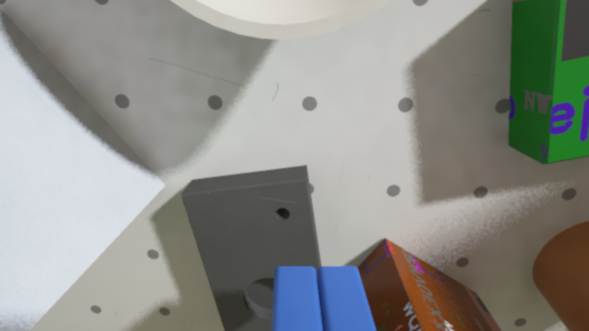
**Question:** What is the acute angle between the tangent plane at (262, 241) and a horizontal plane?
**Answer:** 0 degrees.

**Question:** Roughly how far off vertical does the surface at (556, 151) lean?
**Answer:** 90 degrees.

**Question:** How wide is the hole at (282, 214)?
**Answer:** 6mm.

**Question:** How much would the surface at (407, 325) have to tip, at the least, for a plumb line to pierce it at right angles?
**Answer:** 90 degrees.

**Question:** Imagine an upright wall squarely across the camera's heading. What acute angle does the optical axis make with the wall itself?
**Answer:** 22 degrees.

